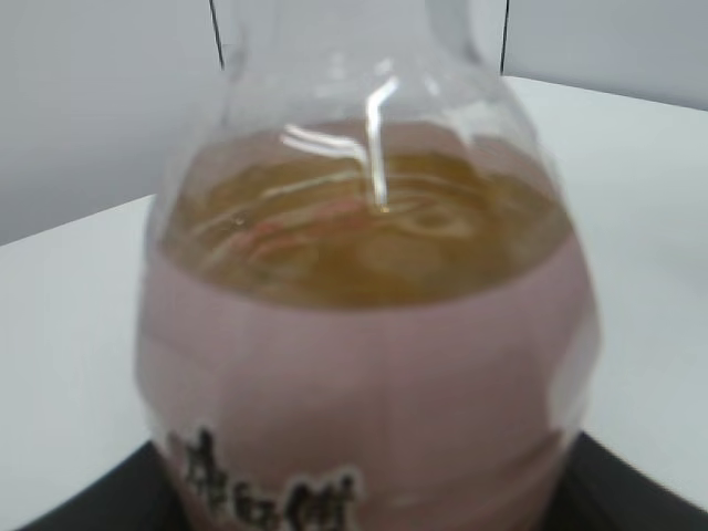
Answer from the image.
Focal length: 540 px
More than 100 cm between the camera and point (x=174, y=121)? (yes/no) no
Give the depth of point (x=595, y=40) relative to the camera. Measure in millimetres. around 661 mm
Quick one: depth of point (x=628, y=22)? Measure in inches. around 24.7 in
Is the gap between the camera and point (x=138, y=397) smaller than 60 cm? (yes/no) yes
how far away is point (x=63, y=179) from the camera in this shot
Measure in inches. around 19.3 in
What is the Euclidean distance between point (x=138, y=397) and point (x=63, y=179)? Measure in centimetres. around 30.9 cm
